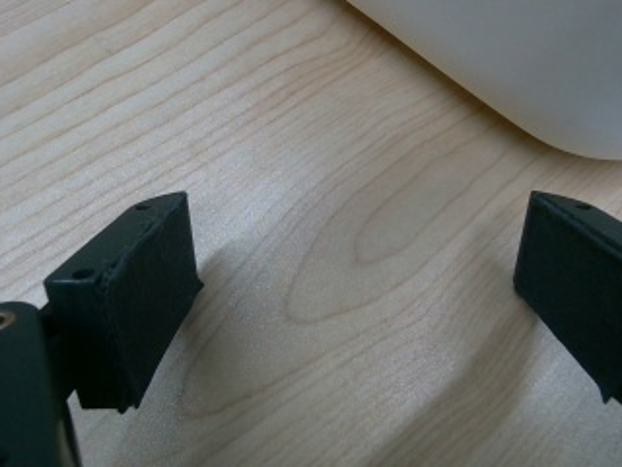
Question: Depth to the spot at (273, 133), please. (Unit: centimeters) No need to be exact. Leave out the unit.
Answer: 13

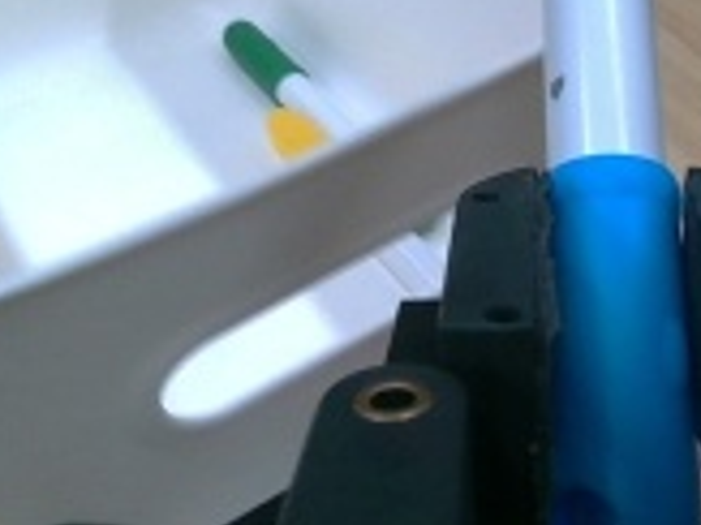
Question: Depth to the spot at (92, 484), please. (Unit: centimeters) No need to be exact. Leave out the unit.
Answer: 20

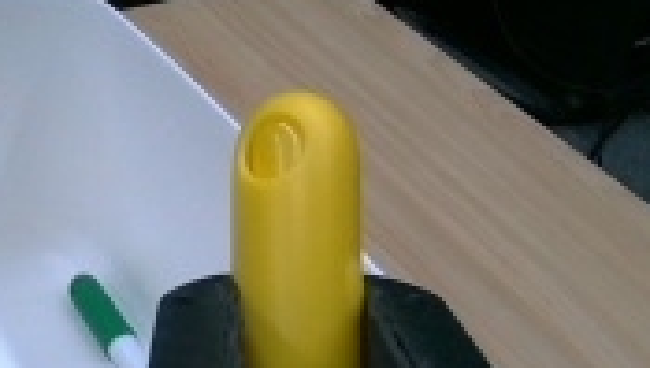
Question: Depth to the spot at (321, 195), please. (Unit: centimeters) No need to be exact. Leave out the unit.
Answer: 10

